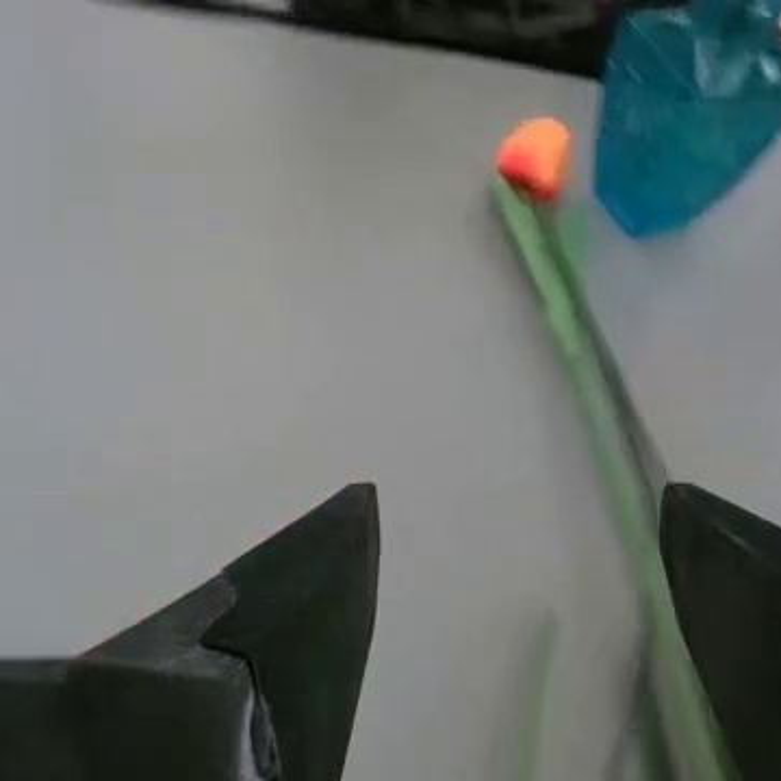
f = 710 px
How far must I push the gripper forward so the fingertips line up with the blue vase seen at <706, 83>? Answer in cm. 22cm
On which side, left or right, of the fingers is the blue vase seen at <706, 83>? right
